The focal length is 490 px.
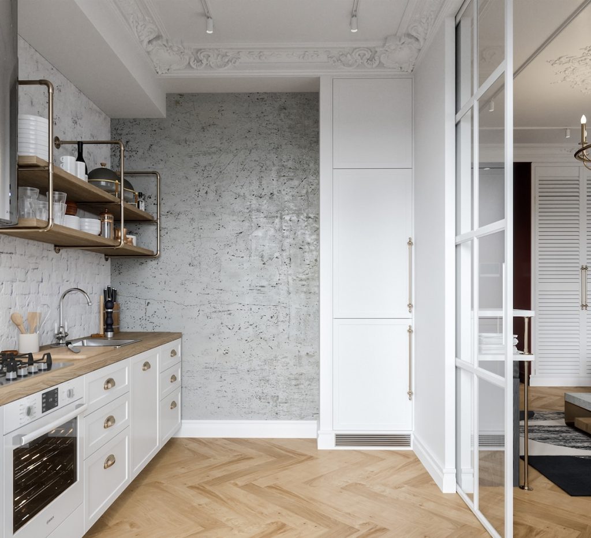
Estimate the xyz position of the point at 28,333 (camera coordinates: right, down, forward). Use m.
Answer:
(-1.33, 0.32, 2.44)

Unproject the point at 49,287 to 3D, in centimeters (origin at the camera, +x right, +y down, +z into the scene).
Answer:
(-145, 11, 288)

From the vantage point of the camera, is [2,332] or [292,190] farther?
[292,190]

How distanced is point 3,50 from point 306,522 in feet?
8.14

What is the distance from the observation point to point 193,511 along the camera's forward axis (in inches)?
99.4

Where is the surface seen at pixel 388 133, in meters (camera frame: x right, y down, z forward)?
(0.67, -0.99, 3.56)

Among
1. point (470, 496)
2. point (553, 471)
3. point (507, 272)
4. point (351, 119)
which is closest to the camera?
point (507, 272)

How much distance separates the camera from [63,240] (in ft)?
8.78

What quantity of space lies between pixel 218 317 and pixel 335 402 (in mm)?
1095

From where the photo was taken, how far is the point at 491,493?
2.26 metres

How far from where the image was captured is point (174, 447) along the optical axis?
3535mm

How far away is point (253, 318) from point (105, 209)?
4.40 feet

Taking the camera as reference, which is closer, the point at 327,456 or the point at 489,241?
the point at 489,241

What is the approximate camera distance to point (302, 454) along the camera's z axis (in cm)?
338

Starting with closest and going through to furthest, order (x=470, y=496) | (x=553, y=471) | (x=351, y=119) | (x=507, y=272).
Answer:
(x=507, y=272) → (x=470, y=496) → (x=553, y=471) → (x=351, y=119)

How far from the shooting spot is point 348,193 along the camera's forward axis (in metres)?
3.54

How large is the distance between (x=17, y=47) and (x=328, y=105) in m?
2.01

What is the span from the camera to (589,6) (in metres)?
2.91

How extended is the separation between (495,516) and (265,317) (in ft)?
6.85

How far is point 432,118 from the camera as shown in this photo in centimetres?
304

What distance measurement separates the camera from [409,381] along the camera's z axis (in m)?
3.49

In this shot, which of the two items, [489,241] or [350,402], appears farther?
[350,402]

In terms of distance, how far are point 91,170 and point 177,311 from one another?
3.97ft
